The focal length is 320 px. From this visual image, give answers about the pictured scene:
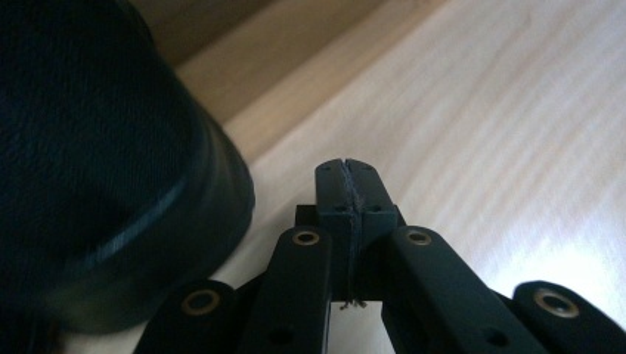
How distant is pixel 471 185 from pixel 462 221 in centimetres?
1.8

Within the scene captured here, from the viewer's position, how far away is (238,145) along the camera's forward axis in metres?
0.155

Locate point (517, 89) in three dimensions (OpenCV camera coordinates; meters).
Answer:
(0.102, -0.044, 0.159)

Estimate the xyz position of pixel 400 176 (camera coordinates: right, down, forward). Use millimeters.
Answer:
(39, 0, 142)

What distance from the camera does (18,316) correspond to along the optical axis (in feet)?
0.324

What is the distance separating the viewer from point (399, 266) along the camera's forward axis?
0.067 m

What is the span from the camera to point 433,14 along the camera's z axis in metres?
0.188

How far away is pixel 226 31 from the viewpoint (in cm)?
19.4

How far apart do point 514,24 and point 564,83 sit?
0.151ft

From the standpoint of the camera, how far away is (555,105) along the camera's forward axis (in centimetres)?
15.3

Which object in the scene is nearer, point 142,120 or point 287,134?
point 142,120

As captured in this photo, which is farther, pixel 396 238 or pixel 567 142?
pixel 567 142

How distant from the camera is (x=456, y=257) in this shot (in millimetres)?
65

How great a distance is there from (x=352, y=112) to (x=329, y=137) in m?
0.018

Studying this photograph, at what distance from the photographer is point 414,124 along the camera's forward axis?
154 millimetres

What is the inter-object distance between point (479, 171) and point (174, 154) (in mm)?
123

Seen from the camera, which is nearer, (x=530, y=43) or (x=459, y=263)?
(x=459, y=263)
